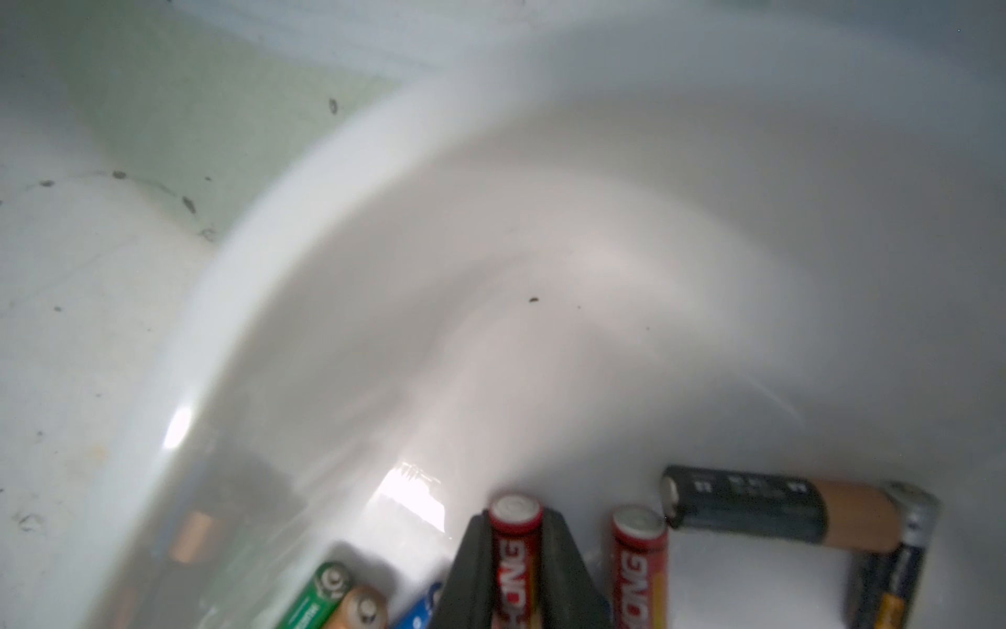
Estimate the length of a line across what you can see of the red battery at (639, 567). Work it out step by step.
Physical size ≈ 1.3 cm
Edges: (613, 567), (667, 567)
Apparent size = 667 − 613 = 54 px
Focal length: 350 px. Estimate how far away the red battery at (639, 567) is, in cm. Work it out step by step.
Depth = focal length × physical size ÷ apparent size = 350 × 1.3 ÷ 54 = 8.4 cm
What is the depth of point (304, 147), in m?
0.096
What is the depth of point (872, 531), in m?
0.083
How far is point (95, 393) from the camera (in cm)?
10.8
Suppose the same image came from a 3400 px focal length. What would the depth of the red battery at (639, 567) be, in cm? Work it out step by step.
Depth = focal length × physical size ÷ apparent size = 3400 × 1.3 ÷ 54 = 81.9 cm
